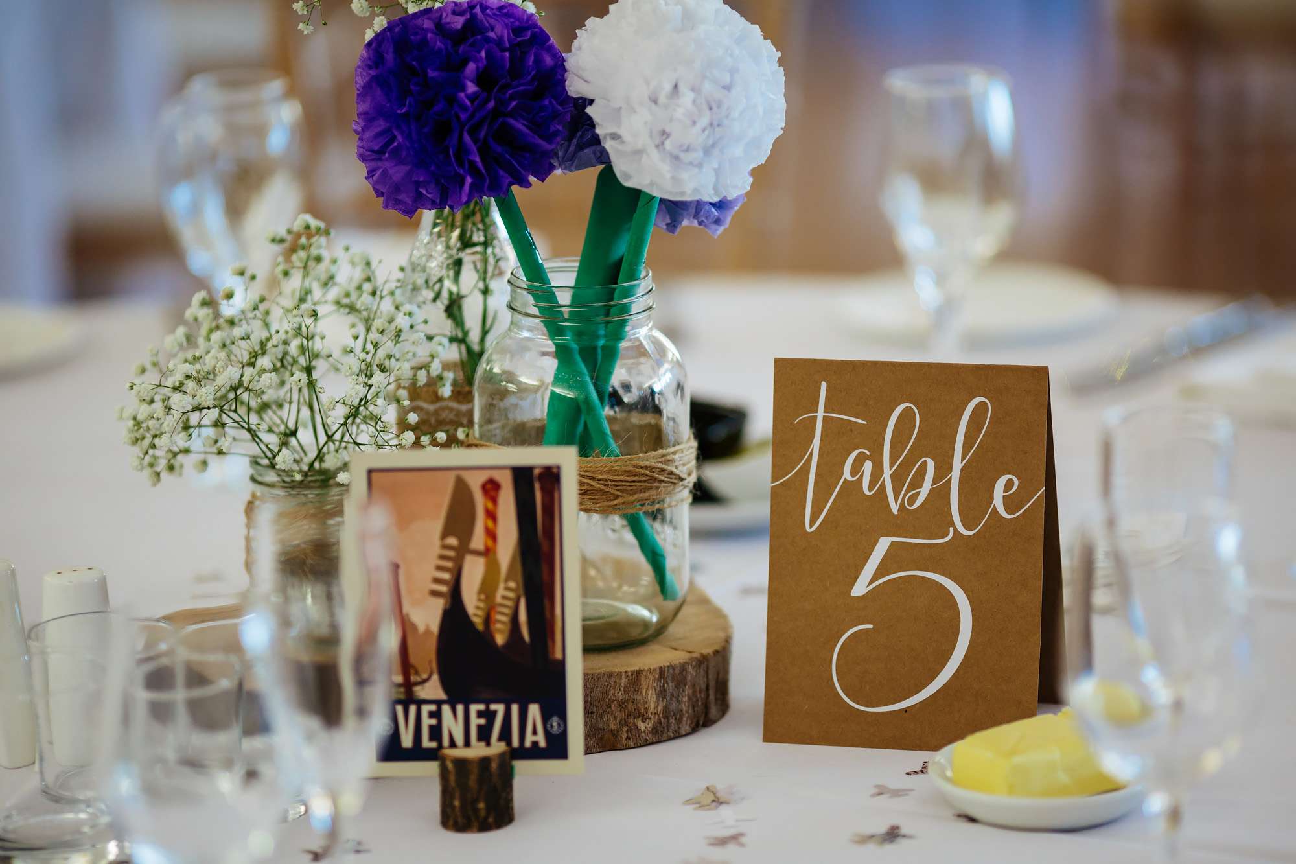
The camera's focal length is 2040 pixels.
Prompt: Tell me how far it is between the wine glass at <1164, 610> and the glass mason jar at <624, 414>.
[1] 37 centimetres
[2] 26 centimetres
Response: 2

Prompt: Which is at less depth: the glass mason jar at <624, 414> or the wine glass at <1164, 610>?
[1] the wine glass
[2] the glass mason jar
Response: 1

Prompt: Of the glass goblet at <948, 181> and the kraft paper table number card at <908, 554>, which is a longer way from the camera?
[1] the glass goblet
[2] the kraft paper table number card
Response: 1

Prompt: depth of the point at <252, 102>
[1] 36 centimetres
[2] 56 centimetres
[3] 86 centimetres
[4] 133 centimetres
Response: 4

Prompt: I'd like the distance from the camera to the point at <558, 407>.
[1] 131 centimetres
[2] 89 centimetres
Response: 2

